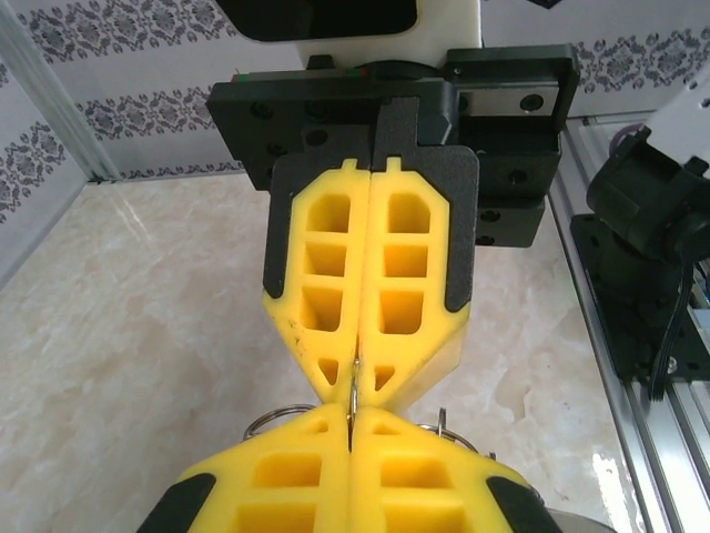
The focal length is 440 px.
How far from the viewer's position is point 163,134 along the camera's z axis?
2.399 ft

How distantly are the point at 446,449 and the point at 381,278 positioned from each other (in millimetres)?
42

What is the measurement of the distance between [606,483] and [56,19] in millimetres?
839

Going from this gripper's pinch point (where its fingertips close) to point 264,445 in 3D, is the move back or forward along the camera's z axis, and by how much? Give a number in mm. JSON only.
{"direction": "back", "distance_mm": 21}

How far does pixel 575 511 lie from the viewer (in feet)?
0.99

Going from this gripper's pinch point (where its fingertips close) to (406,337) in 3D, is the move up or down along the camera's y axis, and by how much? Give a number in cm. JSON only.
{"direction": "up", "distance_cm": 1.9}

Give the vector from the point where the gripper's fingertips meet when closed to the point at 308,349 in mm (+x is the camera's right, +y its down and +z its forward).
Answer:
(-10, -16, 9)

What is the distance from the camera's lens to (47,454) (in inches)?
15.77

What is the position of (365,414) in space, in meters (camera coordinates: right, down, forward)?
(0.004, 0.028, 0.086)

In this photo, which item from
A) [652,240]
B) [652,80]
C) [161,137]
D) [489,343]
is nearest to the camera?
[652,240]

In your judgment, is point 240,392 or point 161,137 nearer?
point 240,392

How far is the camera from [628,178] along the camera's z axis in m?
0.32

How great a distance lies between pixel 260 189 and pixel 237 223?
0.45 m

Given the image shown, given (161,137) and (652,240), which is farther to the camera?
(161,137)

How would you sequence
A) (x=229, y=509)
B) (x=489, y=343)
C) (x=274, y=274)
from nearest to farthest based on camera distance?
(x=229, y=509)
(x=274, y=274)
(x=489, y=343)

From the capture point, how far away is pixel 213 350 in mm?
450

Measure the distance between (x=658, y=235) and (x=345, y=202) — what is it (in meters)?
0.30

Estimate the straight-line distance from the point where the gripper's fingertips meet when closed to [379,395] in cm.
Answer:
1.0

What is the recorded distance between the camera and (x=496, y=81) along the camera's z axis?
11.7 centimetres

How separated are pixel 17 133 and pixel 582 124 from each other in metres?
0.83

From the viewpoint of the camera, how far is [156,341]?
1.547 feet

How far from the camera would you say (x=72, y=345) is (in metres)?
0.49

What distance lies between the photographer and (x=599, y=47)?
0.55 m

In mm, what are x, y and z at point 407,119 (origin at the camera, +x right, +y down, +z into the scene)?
(15, -38, 109)

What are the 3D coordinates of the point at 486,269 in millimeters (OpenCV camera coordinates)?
(147, -1, 461)

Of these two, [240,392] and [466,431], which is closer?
[466,431]
